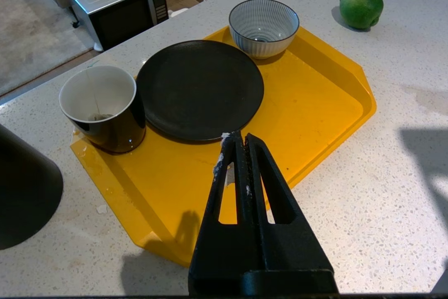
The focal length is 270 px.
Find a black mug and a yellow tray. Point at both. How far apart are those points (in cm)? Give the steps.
Black mug: pixel (100, 107), depth: about 37.9 cm
Yellow tray: pixel (325, 103), depth: about 43.9 cm
Gap across the image: about 34.3 cm
Depth gap = 43.9 - 37.9 = 6.0 cm
Total distance = sqrt(gap across the image^2 + depth gap^2) = sqrt(34.3^2 + 6.0^2) = 34.8 cm
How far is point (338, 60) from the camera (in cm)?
44.8
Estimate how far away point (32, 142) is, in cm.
40.5
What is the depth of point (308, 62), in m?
0.48
